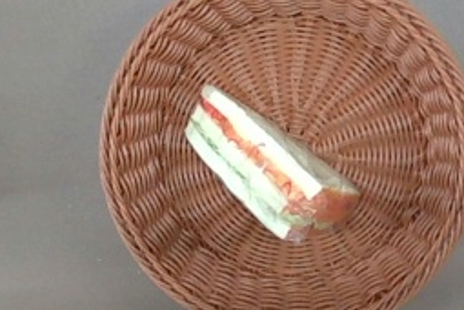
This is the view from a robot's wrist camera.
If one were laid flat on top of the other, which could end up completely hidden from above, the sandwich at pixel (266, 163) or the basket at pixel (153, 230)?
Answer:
The sandwich
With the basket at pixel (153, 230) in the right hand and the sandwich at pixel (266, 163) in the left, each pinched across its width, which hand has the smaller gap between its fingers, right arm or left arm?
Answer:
Left arm
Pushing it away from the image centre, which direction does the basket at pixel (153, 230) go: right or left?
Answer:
Left
